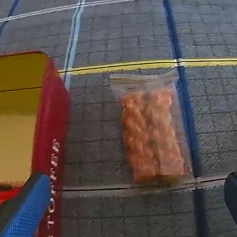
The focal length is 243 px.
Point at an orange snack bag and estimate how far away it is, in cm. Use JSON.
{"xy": [153, 132], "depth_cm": 16.4}
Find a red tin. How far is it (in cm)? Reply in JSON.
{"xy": [48, 156], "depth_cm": 14.3}
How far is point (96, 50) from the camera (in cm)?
23.0
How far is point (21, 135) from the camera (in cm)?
18.5
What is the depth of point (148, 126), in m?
0.167
